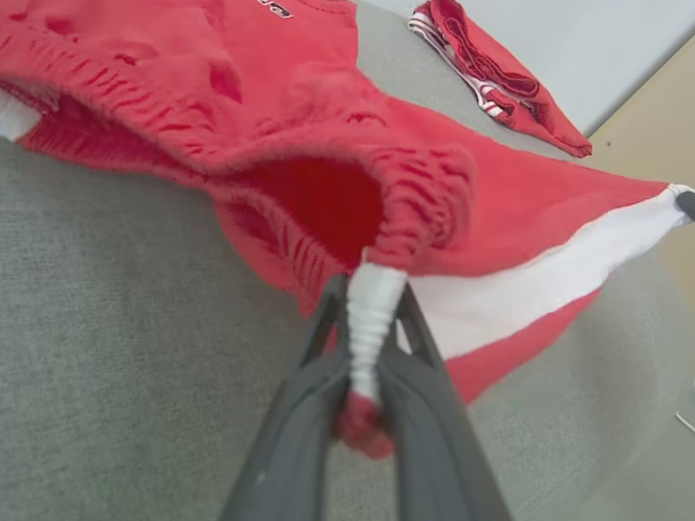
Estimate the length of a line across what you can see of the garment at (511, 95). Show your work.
Physical size ≈ 23.2 cm
Edge pixels: (419, 6), (571, 153)
Size in pixels = √((571 - 419)² + (153 - 6)²) = 211 px
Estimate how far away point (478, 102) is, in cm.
48.3
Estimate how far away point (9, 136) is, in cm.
16.8
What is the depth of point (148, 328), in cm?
16.2
